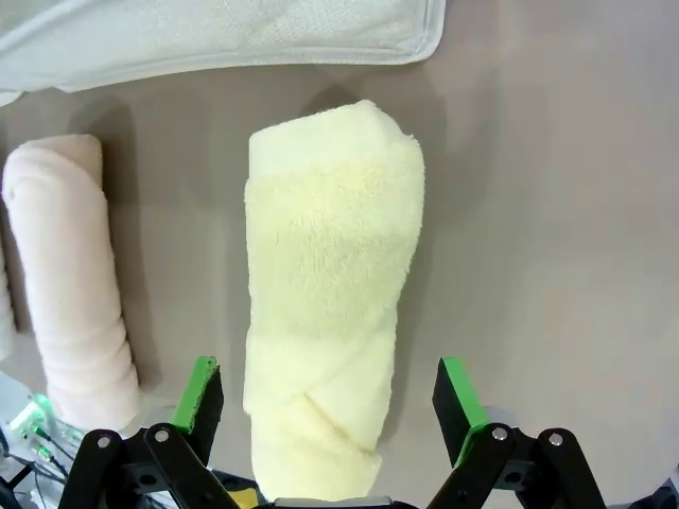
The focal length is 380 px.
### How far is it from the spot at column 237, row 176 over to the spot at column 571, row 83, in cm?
approximately 19.5 cm

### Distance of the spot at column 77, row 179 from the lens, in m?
approximately 0.187 m

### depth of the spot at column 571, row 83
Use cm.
approximately 16.2 cm

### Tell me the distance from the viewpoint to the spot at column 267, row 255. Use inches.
approximately 6.0 in

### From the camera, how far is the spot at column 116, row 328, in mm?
approximately 234 mm

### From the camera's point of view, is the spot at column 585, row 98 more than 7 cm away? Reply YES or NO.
YES

